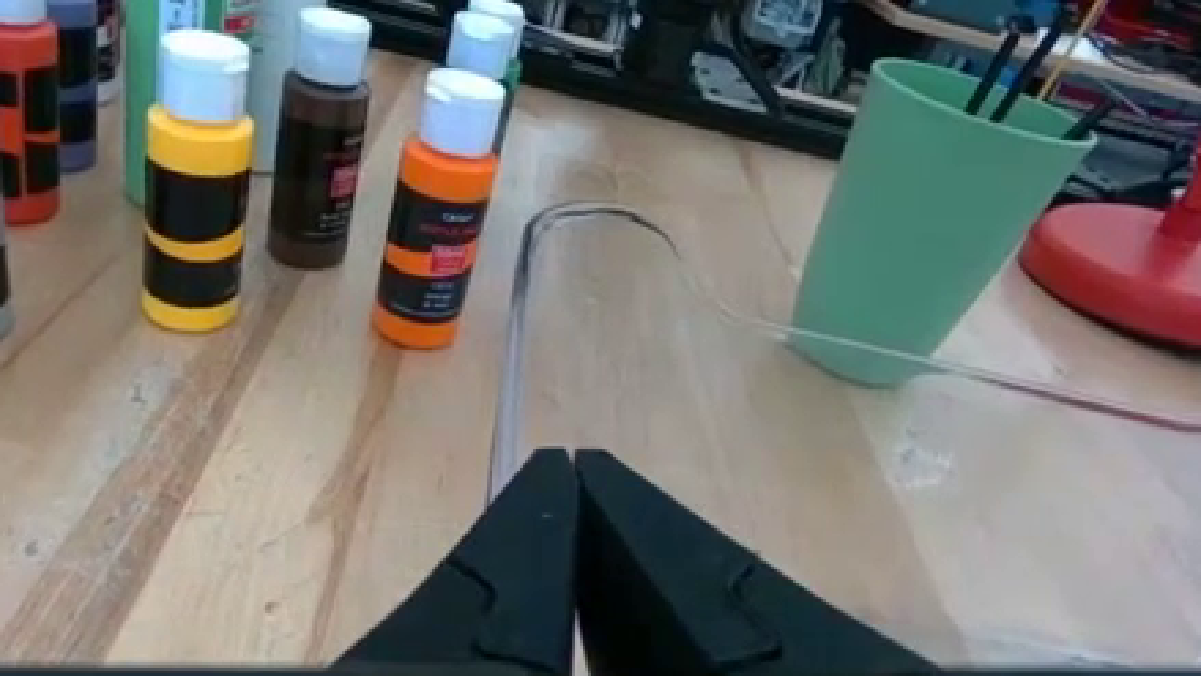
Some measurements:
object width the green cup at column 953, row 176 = 71 mm
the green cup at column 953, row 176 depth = 330 mm
